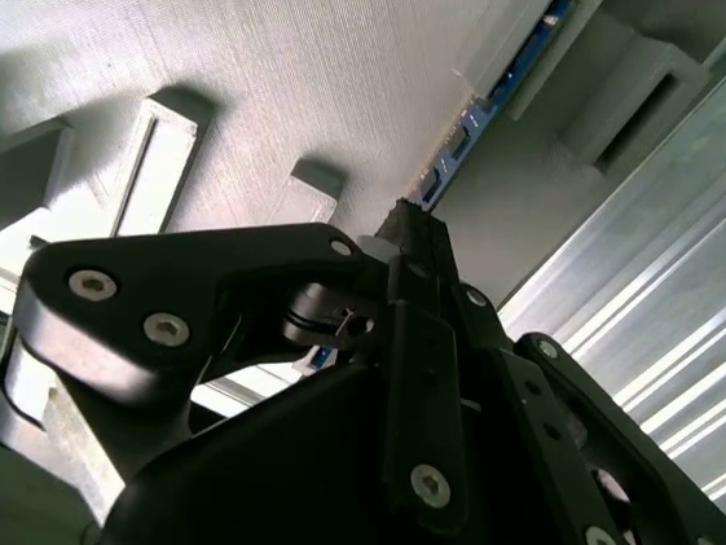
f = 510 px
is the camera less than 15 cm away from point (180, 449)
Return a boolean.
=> True
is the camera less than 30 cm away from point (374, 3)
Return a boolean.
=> True
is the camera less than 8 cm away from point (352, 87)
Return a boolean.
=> False
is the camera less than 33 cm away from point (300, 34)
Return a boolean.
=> True
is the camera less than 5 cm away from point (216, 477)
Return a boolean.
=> False
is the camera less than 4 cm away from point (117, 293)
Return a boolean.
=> False
